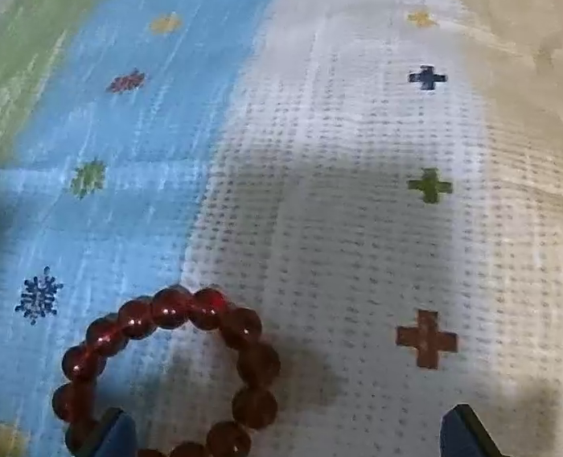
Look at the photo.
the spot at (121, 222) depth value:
187 millimeters.
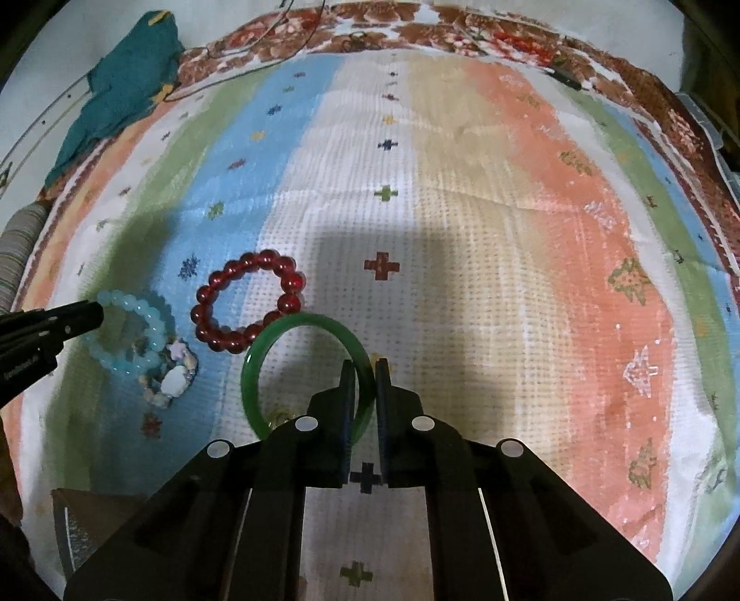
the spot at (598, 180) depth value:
197 millimeters.
